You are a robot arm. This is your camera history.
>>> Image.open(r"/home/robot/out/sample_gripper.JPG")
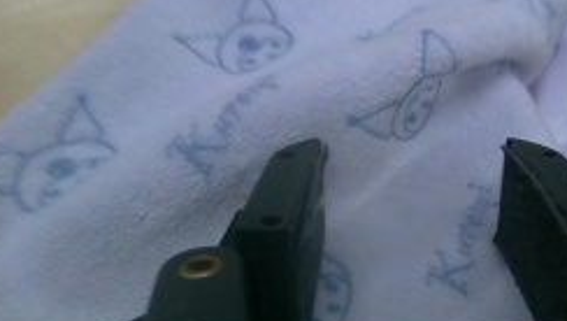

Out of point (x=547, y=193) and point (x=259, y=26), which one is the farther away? Point (x=259, y=26)
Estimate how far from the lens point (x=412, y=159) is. About 119 mm
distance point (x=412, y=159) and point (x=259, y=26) About 56 mm
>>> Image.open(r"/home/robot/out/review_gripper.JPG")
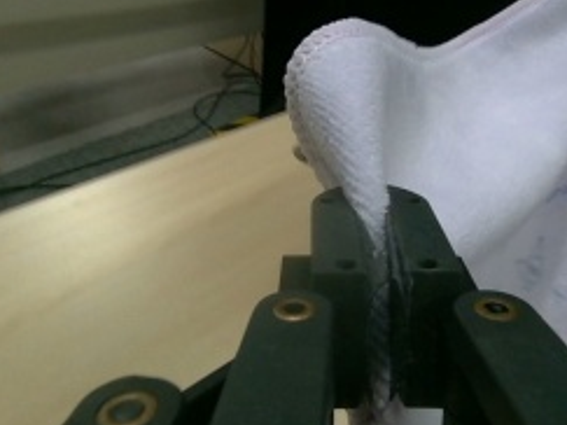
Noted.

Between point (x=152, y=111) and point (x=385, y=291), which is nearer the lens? Point (x=385, y=291)
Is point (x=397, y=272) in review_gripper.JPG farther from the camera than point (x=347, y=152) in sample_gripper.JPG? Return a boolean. False
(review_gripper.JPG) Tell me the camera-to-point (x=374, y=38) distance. About 135 mm
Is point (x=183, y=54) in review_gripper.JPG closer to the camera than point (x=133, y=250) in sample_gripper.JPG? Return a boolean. False
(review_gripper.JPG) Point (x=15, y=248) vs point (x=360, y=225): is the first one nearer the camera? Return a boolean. False
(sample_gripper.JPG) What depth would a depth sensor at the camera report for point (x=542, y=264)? About 77 mm
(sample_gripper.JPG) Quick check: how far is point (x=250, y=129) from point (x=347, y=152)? About 23 mm
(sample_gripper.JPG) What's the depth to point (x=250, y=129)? About 103 mm
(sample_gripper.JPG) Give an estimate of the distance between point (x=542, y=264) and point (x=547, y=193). About 12 mm
